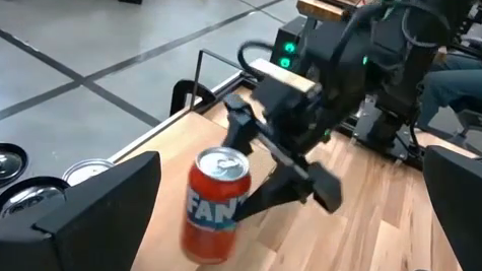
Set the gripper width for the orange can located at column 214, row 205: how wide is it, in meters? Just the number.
0.053
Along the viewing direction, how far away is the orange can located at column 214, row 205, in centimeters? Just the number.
31.7
